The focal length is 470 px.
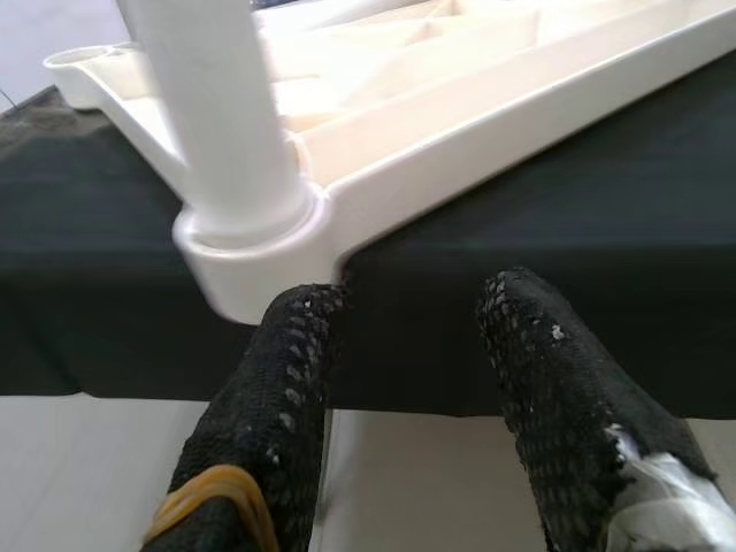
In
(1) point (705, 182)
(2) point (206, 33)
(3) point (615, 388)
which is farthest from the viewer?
(1) point (705, 182)

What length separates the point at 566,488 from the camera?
0.204 ft

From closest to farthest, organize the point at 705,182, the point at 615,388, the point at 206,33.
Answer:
the point at 615,388 → the point at 206,33 → the point at 705,182

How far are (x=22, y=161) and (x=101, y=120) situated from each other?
0.061 metres

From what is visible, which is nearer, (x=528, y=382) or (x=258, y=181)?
(x=528, y=382)

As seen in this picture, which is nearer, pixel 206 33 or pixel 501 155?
pixel 206 33

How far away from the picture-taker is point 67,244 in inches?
7.91

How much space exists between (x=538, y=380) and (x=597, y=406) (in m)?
0.012

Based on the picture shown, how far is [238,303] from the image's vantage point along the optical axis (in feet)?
0.548

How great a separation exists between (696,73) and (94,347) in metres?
0.344

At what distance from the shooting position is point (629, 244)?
161 millimetres

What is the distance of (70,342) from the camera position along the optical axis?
22.1cm

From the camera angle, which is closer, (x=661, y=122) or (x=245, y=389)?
(x=245, y=389)

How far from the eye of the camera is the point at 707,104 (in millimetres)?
230

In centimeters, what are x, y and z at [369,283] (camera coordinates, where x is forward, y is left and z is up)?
(17.5, -0.1, -0.4)

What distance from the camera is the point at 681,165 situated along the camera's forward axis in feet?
0.638

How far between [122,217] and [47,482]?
0.857 meters

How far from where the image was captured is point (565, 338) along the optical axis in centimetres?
7.0

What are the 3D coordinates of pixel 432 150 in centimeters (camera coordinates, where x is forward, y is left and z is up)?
(18.0, -2.5, 4.7)

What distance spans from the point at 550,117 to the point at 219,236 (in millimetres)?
152

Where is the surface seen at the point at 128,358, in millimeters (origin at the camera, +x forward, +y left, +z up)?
(223, 115, -42)

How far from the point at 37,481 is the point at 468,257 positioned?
38.53 inches

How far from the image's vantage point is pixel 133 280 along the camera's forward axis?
193 mm
